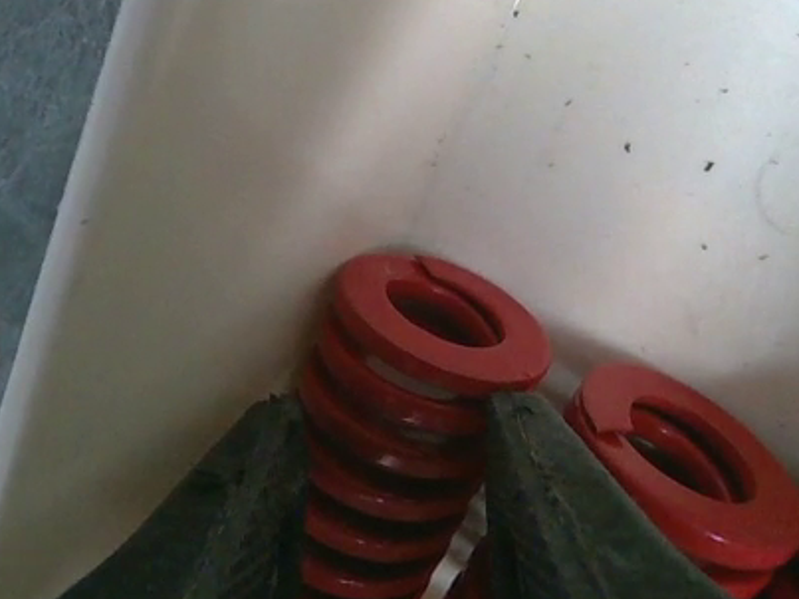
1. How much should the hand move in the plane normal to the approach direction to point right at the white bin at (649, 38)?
right by 3.2 cm, up by 4.6 cm
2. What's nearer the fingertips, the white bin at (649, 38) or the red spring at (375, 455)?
red spring
